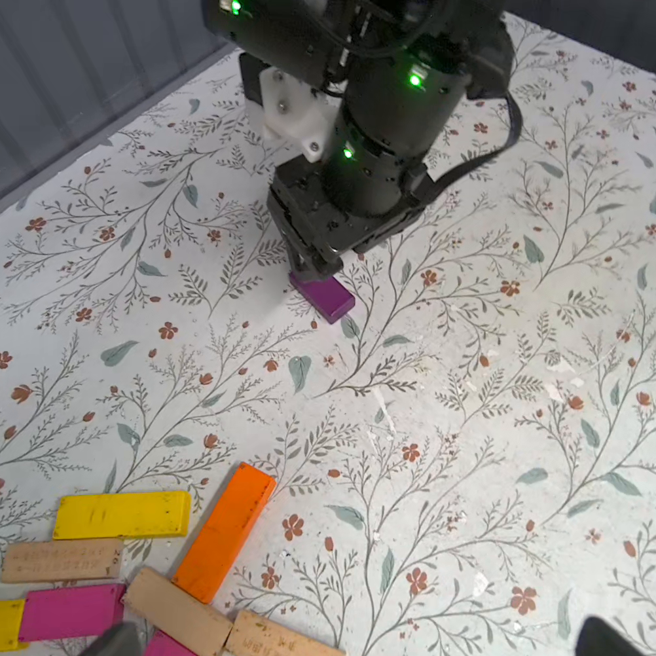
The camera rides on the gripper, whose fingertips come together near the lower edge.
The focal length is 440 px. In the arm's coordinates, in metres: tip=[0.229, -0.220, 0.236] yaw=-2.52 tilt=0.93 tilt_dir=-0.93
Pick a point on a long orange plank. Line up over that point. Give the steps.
Long orange plank: at (226, 530)
Going straight down, the gripper lands at: (362, 630)
Offset right in the picture ≈ -0.095 m
Offset up in the picture ≈ 0.060 m
Picture right, in the arm's axes = (cos(yaw), sin(yaw)) = (cos(-2.52), sin(-2.52)) = (-0.813, -0.582)
Picture up, in the arm's axes = (-sin(yaw), cos(yaw)) = (0.582, -0.813)
Move = offset right × picture right + offset up × picture up = -0.095 × (-0.813, -0.582) + 0.060 × (0.582, -0.813) = (0.112, 0.007) m
Target = tip + move = (0.229, -0.220) + (0.112, 0.007) = (0.341, -0.213) m
Length of the move = √(0.112² + 0.007²) = 0.112 m
Already lined up (within 0.02 m)? 0.112 ≥ 0.02, so no
